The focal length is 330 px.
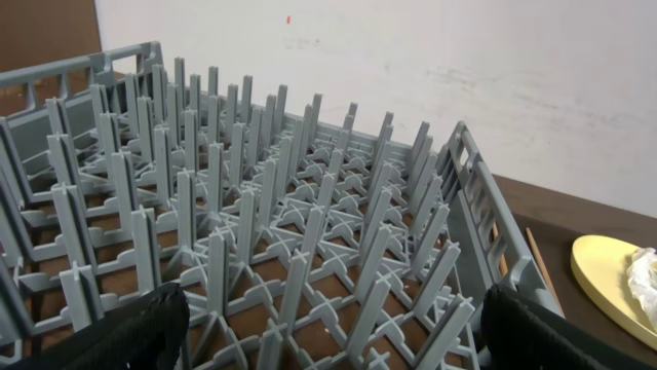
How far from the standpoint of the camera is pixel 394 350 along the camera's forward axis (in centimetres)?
25.7

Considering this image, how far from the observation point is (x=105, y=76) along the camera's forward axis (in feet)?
1.369

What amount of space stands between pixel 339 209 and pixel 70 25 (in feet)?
1.843

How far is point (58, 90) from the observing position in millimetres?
371

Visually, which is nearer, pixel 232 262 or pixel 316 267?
pixel 232 262

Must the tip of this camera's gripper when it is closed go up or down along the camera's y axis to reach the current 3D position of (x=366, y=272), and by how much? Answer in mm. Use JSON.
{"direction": "down", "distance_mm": 39}

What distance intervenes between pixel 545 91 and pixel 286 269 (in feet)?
1.624

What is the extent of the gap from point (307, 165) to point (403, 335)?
0.830ft

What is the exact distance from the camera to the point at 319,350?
24.6 cm

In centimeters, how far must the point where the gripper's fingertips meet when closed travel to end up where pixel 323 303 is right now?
18.2

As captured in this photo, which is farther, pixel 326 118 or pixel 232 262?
pixel 326 118

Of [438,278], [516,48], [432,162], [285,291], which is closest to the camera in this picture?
[285,291]

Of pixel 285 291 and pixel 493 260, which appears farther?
pixel 493 260

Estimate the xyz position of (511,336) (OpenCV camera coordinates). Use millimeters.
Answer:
(44, 37, 81)

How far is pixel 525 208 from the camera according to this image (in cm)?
52.0

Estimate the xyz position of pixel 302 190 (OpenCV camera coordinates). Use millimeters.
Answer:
(-34, 6, 397)

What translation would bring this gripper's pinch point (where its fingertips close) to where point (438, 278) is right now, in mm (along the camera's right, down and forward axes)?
(87, 40, 170)

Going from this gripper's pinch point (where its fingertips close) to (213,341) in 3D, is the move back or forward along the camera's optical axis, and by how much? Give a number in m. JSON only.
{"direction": "forward", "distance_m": 0.136}

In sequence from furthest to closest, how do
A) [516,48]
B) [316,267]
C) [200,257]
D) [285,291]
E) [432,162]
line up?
[516,48] > [432,162] > [316,267] > [200,257] > [285,291]

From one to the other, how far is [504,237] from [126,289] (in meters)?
0.303

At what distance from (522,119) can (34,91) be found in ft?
2.165

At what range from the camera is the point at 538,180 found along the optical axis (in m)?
0.597

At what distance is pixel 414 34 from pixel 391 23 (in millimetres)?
40

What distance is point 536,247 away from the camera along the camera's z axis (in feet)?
1.399

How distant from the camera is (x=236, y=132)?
348 mm

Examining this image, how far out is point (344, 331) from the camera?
263 mm

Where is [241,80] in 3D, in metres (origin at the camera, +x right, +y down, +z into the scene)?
(-0.162, -0.190, 0.604)
